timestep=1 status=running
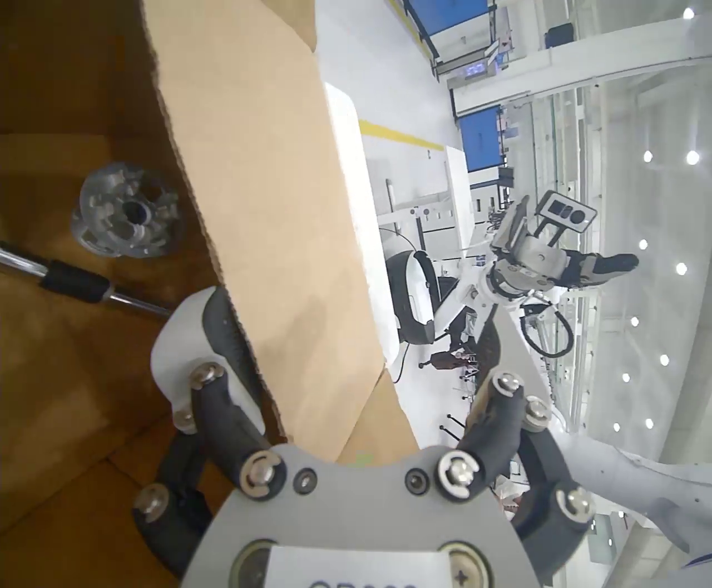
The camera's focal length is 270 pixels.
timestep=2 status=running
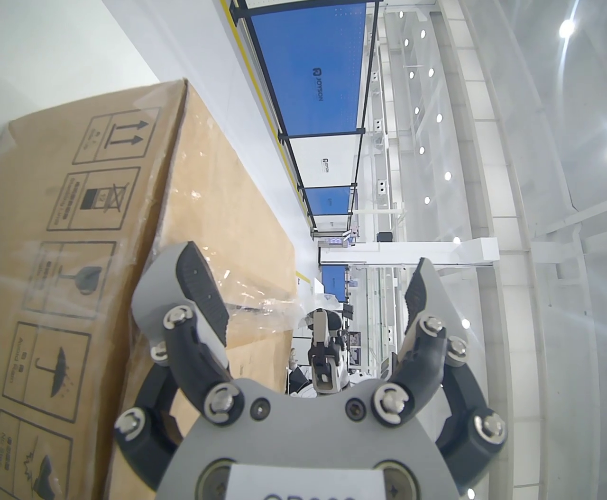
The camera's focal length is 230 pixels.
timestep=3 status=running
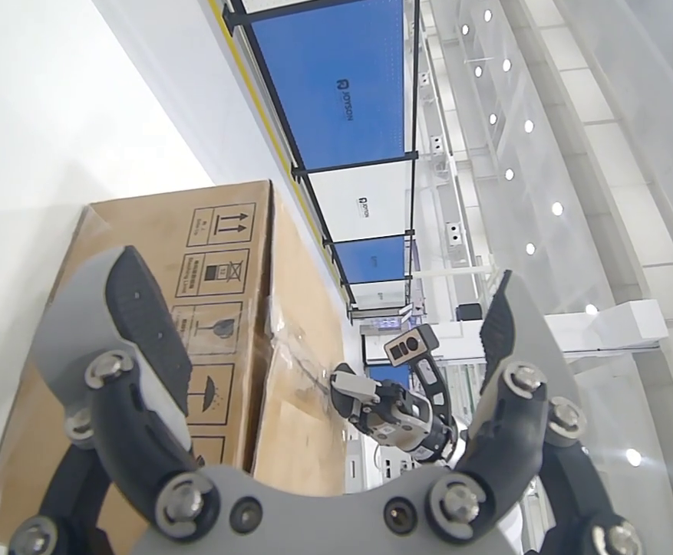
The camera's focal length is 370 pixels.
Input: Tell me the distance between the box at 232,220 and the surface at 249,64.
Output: 2.53 m.
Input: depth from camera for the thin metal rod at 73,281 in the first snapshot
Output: 0.15 m.
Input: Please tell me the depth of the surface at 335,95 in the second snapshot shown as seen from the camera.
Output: 2.38 m.
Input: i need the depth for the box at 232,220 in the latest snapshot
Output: 0.24 m.
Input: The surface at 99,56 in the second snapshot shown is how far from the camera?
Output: 0.21 m.
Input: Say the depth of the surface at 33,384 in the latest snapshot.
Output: 0.23 m.
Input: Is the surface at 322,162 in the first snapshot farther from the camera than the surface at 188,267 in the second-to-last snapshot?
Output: Yes.
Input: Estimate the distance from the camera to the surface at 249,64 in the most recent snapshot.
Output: 2.30 m.
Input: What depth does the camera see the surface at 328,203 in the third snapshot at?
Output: 3.76 m.
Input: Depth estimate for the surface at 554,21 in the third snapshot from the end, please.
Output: 4.67 m.
